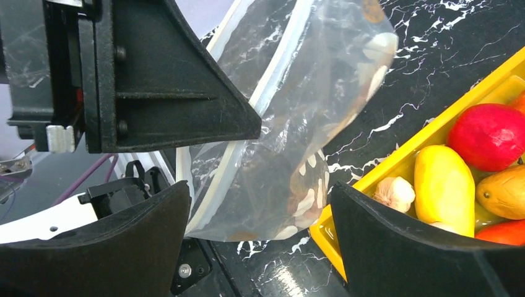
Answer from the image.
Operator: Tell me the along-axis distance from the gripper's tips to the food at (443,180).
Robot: Approximately 8.4 cm.
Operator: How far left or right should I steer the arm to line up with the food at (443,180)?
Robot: Roughly 21.6 cm to the right for the food at (443,180).
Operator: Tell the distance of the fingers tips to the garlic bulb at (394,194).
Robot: 24.2 cm from the fingertips.
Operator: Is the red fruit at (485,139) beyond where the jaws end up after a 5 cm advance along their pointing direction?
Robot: yes
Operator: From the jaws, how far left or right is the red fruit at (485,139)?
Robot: Maybe 25.6 cm to the right.
